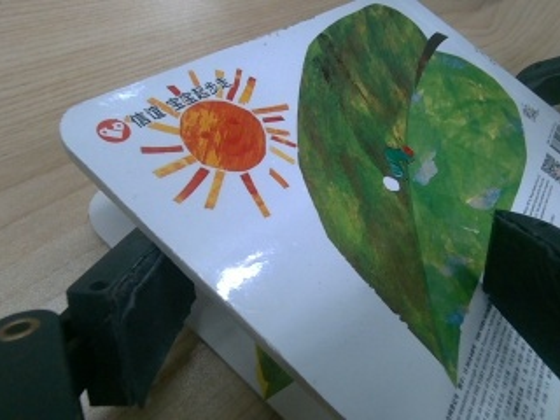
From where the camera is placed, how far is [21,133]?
12.7 cm

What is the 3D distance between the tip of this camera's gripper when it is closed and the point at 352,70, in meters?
0.052

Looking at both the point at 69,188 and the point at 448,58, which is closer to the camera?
the point at 69,188

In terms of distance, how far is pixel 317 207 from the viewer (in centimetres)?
8.6

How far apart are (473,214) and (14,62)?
0.160 meters

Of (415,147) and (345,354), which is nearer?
(345,354)

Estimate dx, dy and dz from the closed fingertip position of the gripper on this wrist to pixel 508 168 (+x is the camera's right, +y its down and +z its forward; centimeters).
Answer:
(6.2, -2.1, 1.1)

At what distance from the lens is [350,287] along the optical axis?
3.11 inches

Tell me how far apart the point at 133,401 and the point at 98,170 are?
0.043m

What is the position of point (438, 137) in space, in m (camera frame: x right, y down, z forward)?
(0.050, -0.023, 0.116)

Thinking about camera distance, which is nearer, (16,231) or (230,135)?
(230,135)

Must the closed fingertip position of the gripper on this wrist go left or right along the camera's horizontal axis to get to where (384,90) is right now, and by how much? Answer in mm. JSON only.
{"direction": "right", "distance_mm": 18}

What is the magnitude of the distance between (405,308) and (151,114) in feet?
0.229

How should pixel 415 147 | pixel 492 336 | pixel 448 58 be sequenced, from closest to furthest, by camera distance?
pixel 492 336, pixel 415 147, pixel 448 58

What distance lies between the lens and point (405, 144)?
107 mm

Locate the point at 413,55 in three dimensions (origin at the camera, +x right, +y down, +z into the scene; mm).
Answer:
(51, -59, 142)

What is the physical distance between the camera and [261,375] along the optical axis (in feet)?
0.336

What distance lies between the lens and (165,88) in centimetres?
9.0

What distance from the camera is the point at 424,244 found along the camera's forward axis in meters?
0.091

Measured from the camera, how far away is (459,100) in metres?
0.137

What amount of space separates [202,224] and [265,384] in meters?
0.052

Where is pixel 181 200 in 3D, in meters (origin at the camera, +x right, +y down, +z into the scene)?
(-0.020, -0.002, 0.077)

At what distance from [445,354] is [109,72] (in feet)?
0.476

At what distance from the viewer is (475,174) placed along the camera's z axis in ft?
0.372

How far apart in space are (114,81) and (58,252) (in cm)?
6.8

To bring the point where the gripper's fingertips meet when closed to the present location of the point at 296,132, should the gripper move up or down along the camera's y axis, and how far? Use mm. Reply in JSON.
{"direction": "up", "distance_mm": 27}

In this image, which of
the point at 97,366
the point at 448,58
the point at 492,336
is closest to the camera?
the point at 97,366
